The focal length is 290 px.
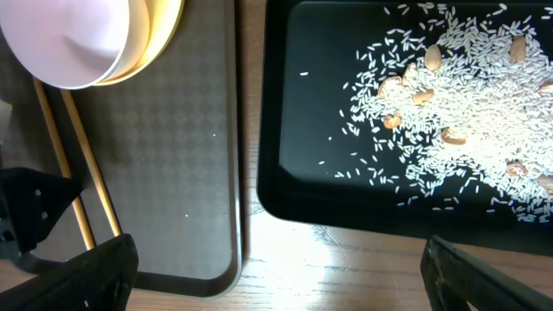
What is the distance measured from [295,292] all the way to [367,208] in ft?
0.386

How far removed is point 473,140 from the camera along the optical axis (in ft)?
0.760

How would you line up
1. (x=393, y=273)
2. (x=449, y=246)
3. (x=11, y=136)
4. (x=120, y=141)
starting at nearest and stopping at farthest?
1. (x=449, y=246)
2. (x=393, y=273)
3. (x=120, y=141)
4. (x=11, y=136)

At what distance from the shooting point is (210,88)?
26.5cm

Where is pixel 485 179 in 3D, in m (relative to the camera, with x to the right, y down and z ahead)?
(0.173, 0.020, 0.237)

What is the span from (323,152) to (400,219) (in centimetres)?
8.8

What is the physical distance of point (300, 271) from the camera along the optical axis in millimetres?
290

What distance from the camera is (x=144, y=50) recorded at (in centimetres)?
24.0

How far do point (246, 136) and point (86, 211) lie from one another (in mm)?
207

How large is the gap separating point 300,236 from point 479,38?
0.222 m

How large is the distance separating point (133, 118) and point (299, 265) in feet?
0.721

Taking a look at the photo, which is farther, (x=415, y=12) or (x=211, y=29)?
(x=211, y=29)

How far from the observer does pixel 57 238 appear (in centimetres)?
33.4

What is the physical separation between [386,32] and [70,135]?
323mm

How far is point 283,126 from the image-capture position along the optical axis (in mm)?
260

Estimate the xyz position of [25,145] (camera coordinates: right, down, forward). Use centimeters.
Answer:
(-27.7, -1.1, 31.5)

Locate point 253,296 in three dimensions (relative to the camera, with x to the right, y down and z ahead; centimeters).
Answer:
(-2.4, 15.0, 30.6)

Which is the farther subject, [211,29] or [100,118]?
[100,118]

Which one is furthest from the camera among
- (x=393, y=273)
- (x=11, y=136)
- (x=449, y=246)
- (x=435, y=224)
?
(x=11, y=136)

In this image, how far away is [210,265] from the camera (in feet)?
0.997

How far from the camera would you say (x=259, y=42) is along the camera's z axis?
9.79 inches

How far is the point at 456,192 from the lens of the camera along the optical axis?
244mm

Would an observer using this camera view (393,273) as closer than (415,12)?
No
